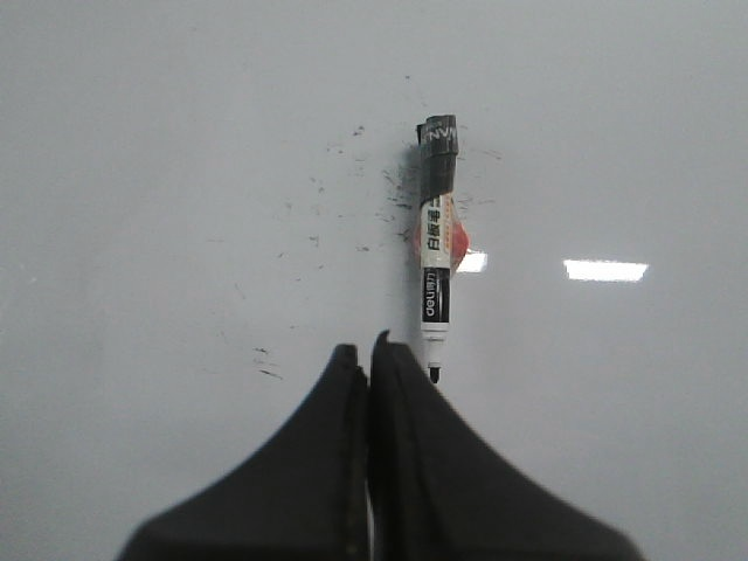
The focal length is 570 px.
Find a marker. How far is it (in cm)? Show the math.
Position in the image: (437, 133)
Edges: (437, 116), (441, 363)
Span in the image = √((441 - 437)² + (363 - 116)²) = 247 px
True span ≈ 13.3 cm
Distance = focal length × true span / span in the image = 570 × 13.3 / 247 = 30.7 cm
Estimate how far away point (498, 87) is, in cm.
32.4
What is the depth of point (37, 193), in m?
0.330
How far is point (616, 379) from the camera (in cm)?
31.2
